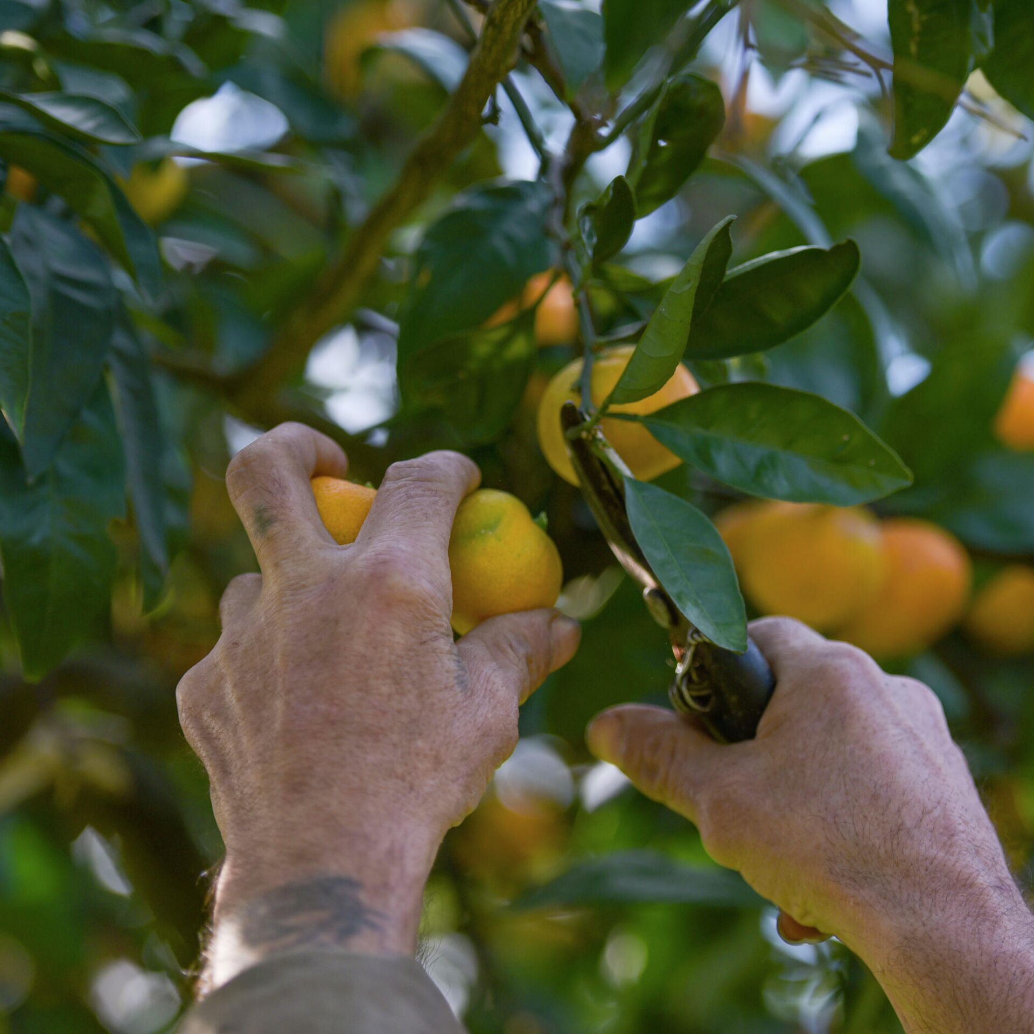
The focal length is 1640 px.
(1) Tell me the distance between the camera and the pruning shears. Use cm. Round it. Tell me briefly.
Solution: That's 51 cm.
(2) From where this photo was taken, how far away is the surface at x=903, y=719? Use cm. Round it. Tell me briefly.
Solution: It's about 54 cm away.
(3) how far away is the green leaf at x=779, y=444 from the camera in this shot
Use cm. Round it. Tell me briefly.
Solution: It's 50 cm away.
(4) Camera-to-surface at x=800, y=570 range? Use cm. Round it. Tell me briefly.
Solution: It's 67 cm away.
(5) Using depth, how far is the pruning shears at x=694, y=654 from the green leaf at x=779, y=444? Use cm. Round it. Tell me briefly.
Solution: The distance is about 7 cm.
(6) i need the depth for the surface at x=373, y=761
Use cm. Round it. Tell me briefly.
Solution: Somewhere near 44 cm.
(7) what is distance of the surface at x=244, y=719 to the camera
Use cm. Round it. Tell me briefly.
Solution: It's 46 cm away.
(8) Please give distance of the surface at x=244, y=719 from the surface at x=903, y=719. Use cm. Round it. Tell me briefly.
Solution: It's about 22 cm.
